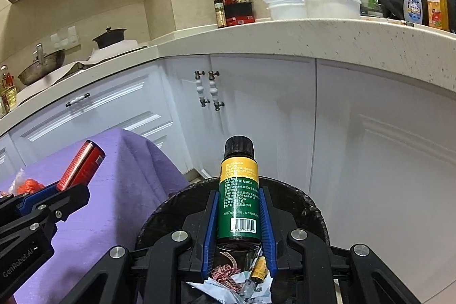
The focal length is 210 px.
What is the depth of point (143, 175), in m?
0.433
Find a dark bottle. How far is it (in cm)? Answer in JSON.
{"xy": [238, 220], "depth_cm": 9.8}
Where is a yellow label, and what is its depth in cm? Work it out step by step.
Location: (234, 167)
Edges: (221, 169), (257, 169)
Apparent size = 257 - 221 = 36 px
Physical size: about 2.1 cm
Depth = focal length * physical size / apparent size = 210 * 2.1 / 36 = 12.2 cm
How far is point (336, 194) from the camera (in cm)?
38.9
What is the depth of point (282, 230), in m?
0.082
